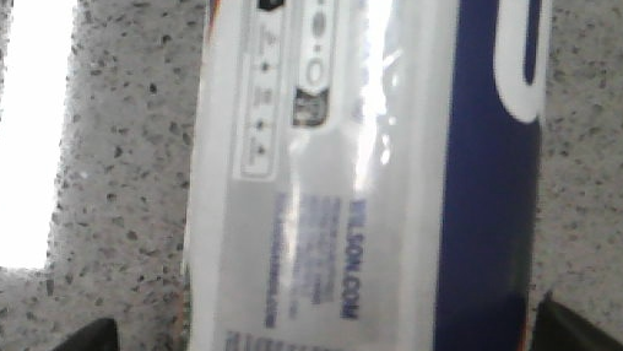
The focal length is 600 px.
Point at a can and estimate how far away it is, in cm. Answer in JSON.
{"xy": [362, 215], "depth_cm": 8.3}
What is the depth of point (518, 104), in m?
0.091
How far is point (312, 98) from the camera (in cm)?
8.4
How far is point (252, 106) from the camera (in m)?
0.088
